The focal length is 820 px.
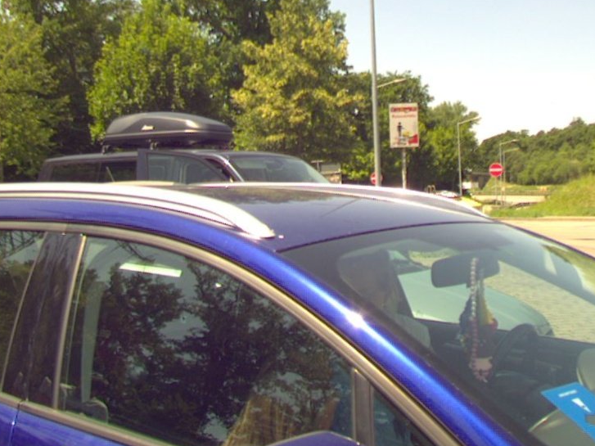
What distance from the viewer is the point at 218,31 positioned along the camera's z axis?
71859mm

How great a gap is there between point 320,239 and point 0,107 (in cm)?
3167

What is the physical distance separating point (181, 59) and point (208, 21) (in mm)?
38144

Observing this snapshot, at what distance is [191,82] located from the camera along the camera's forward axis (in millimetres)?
34543

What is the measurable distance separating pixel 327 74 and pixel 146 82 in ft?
37.2

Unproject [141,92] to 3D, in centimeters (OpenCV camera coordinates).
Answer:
(-663, -536, 3384)

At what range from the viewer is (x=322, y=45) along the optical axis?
24235 mm

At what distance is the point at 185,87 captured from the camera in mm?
34682

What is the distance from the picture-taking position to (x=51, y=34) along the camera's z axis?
45.5 meters

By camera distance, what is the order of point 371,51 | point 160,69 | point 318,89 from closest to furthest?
1. point 318,89
2. point 371,51
3. point 160,69

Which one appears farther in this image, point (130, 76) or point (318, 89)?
point (130, 76)

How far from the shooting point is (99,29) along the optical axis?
47.7 m

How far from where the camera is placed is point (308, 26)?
2507cm

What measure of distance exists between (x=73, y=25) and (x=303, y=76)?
29485mm

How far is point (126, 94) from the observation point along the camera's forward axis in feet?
114

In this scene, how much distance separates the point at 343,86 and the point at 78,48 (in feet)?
93.7

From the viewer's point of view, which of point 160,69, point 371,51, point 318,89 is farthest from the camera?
point 160,69

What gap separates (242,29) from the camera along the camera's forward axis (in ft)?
230

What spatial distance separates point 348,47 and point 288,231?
22.2 metres

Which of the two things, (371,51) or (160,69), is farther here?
(160,69)

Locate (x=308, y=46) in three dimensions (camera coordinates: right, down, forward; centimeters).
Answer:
(28, -511, 2404)

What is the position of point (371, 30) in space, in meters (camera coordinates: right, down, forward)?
(2.42, -6.22, 27.04)
